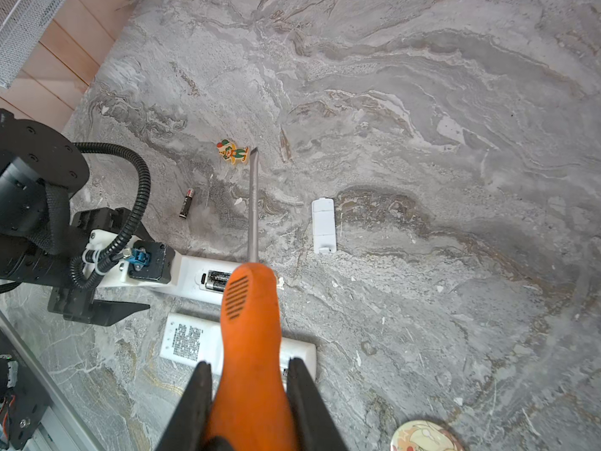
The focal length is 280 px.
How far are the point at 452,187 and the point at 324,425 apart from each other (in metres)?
0.305

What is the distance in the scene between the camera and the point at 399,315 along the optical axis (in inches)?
11.82

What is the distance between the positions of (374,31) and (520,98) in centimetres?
18.7

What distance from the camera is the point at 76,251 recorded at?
0.228 metres

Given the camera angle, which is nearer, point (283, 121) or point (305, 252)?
point (305, 252)

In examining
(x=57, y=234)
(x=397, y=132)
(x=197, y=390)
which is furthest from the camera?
(x=397, y=132)

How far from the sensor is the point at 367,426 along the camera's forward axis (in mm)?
279

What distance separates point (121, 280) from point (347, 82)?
0.353 m

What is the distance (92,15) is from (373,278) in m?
0.788

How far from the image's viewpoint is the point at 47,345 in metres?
0.372

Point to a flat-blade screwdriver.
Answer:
(251, 308)

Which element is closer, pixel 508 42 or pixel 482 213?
pixel 482 213

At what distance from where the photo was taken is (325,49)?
0.415 metres

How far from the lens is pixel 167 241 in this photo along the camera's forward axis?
0.380 metres

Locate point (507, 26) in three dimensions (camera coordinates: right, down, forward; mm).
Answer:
(227, -211, 365)

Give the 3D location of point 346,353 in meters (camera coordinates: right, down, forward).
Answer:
(0.042, 0.118, 0.299)

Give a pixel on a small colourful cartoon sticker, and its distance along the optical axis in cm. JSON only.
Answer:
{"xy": [232, 152], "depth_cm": 38.9}

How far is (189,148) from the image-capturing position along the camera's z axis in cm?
42.0

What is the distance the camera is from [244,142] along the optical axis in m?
0.400
